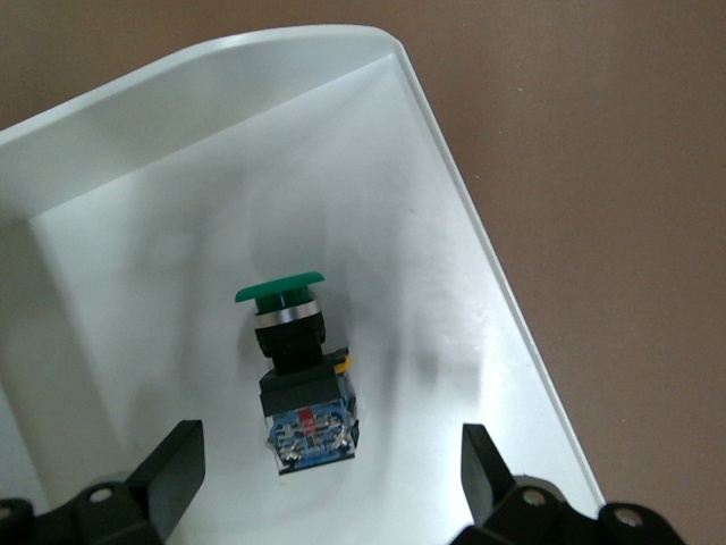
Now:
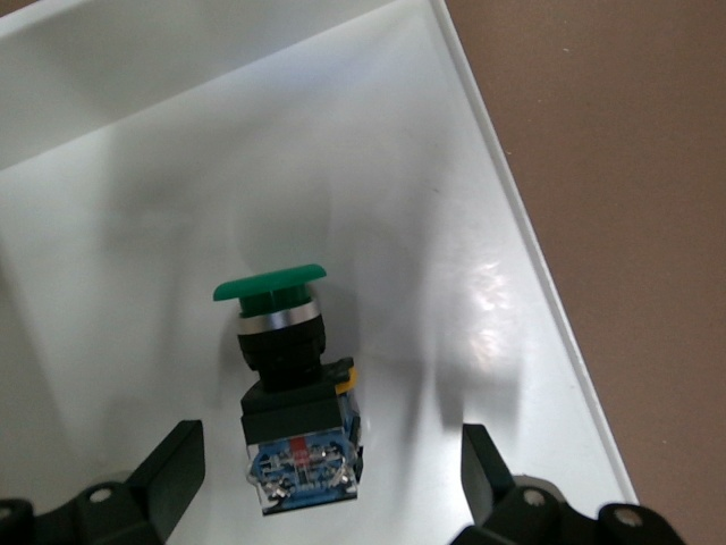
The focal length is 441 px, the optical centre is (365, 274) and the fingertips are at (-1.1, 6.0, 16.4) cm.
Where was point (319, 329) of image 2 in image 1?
[320, 323]
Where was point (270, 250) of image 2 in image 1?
[277, 262]
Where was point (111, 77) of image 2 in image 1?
[142, 135]
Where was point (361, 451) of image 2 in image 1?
[357, 423]
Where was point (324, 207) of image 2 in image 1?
[321, 226]
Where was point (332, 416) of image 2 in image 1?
[333, 390]
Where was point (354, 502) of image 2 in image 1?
[353, 460]
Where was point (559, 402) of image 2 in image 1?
[518, 378]
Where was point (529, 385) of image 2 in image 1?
[492, 365]
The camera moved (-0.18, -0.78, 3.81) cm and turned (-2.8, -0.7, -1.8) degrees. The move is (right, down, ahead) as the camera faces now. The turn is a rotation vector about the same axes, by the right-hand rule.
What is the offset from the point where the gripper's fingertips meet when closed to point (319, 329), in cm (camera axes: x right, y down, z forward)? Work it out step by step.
Same point in image 1: (320, 323)
Lens distortion: small
Without the rotation = (320, 323) rotated by (2.8, 0.7, 1.8) degrees = (324, 300)
Disparity in y = 300 - 329 = -29 px
Pixels from centre = 300 - 274 = 26 px
Depth = (focal length × move down - pixels from centre × move ahead) / disparity = (441 × (-0.78) - 26 × 3.81) / (-29) = (-343.98 - 99.06) / (-29) = -443.04 / (-29) = 15.3 cm
Right of the camera = (x - centre x) × depth / focal length = (319 - 365) × 15.3 / 441 = -1.6 cm
Down from the camera = (y - centre y) × depth / focal length = (329 - 274) × 15.3 / 441 = 1.9 cm
Offset = (right, down, depth) - fingertips = (-1.6, 1.9, 15.3) - (-1.1, 6.0, 16.4) = (-0.5, -4.1, -1.1) cm
Is that point where the fingertips would close? no
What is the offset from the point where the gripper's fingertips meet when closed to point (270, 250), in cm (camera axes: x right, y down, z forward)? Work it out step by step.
Same point in image 1: (277, 262)
Lens distortion: small
Without the rotation = (277, 262) rotated by (2.8, 0.7, 1.8) degrees = (283, 238)
Disparity in x = 283 - 270 = 13 px
Pixels from centre = 283 - 365 = -82 px
Depth = (focal length × move right - pixels from centre × move ahead) / disparity = (441 × (-0.18) - (-82) × 3.81) / 13 = (-79.38 - (-312.42)) / 13 = 233.04 / 13 = 17.9 cm
Right of the camera = (x - centre x) × depth / focal length = (270 - 365) × 17.9 / 441 = -3.9 cm
Down from the camera = (y - centre y) × depth / focal length = (250 - 274) × 17.9 / 441 = -1.0 cm
Offset = (right, down, depth) - fingertips = (-3.9, -1.0, 17.9) - (-1.1, 6.0, 16.4) = (-2.8, -7.0, 1.5) cm
Is that point where the fingertips would close? no
